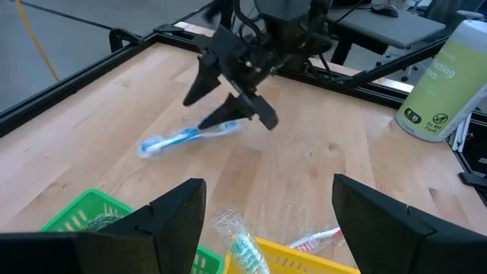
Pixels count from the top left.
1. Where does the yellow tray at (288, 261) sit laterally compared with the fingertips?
3.0 centimetres to the right.
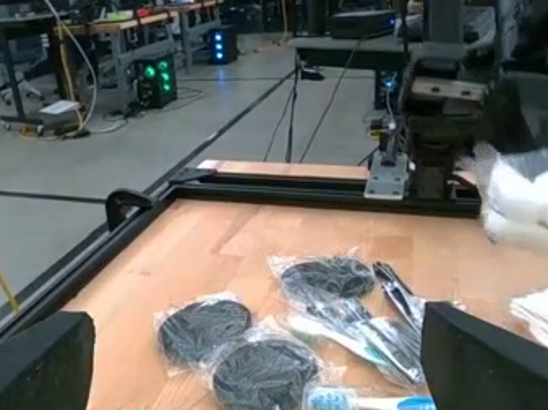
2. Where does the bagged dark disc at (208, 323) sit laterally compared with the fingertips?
1.0 centimetres to the left.
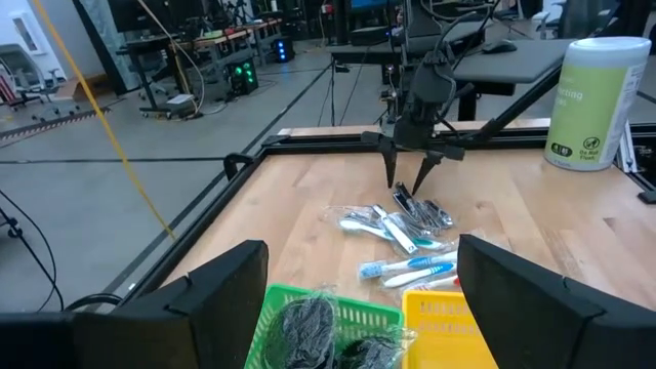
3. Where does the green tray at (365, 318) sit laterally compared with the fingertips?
2.5 centimetres to the right.
